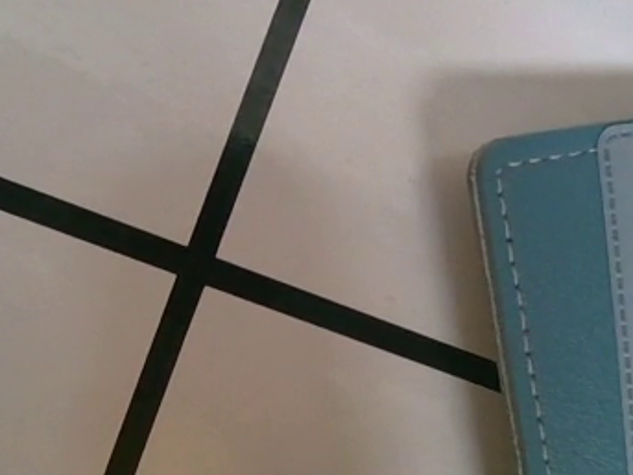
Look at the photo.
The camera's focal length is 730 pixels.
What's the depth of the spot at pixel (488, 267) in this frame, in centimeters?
roughly 9.7 cm

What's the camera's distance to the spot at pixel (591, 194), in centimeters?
roughly 9.7 cm

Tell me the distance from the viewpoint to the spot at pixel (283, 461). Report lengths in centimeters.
roughly 9.9 cm

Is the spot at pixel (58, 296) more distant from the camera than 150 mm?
no

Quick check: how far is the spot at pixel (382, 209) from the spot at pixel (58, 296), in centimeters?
roughly 4.5 cm

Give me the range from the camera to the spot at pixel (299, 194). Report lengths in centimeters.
roughly 10.1 cm

